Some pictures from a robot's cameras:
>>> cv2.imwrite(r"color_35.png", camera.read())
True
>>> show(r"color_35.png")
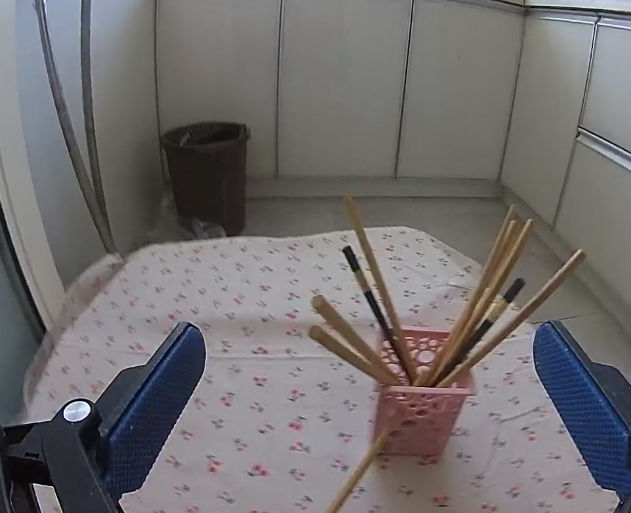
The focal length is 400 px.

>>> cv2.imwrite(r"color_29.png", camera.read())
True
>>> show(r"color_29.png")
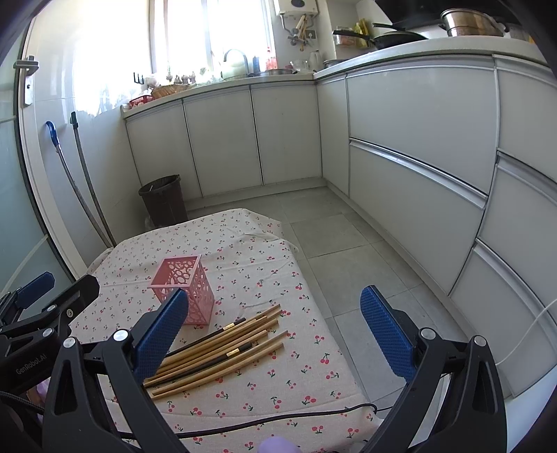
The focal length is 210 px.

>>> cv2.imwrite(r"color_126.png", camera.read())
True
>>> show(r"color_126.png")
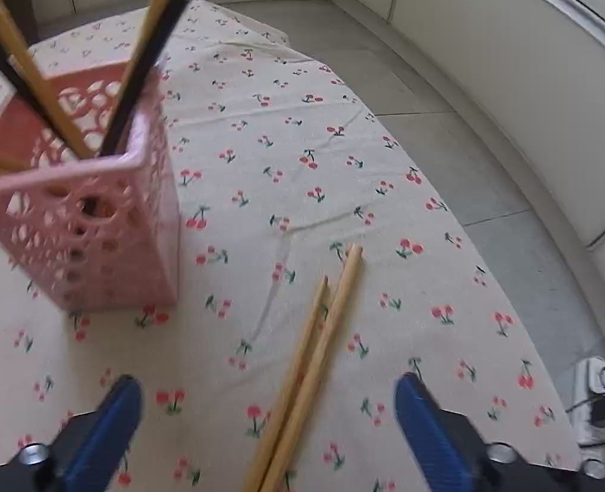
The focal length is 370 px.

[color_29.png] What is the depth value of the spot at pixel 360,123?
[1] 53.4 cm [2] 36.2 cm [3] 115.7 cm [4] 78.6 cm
4
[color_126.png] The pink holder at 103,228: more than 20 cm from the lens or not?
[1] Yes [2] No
2
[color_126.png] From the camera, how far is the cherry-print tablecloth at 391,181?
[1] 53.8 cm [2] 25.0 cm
2
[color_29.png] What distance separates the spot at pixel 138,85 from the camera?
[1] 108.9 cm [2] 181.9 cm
1
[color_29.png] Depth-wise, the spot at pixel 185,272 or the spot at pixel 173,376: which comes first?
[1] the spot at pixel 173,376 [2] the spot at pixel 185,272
1
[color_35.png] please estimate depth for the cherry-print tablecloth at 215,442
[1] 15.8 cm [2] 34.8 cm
2
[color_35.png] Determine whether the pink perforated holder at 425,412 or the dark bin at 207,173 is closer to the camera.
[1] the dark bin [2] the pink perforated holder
2
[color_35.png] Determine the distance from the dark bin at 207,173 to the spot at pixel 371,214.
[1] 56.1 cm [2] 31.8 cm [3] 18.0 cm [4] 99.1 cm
1
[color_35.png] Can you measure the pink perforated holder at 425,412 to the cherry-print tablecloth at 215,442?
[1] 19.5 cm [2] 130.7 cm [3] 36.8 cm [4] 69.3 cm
1
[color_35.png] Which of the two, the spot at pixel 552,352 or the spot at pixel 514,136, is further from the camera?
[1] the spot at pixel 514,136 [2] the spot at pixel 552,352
1
